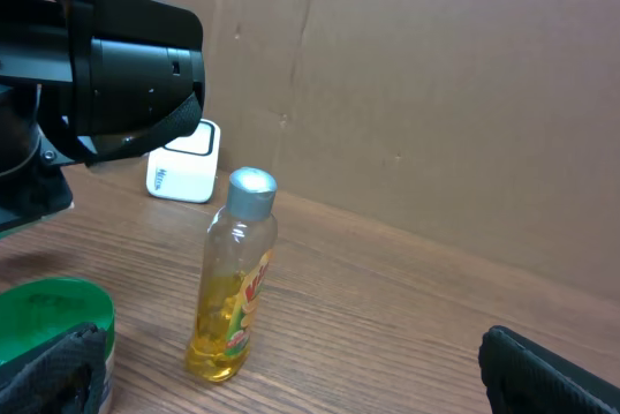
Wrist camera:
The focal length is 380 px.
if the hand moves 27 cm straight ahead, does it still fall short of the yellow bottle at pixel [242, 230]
No
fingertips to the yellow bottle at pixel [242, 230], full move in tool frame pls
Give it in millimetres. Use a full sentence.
Shift 39 mm to the left, 43 mm down and 140 mm forward.
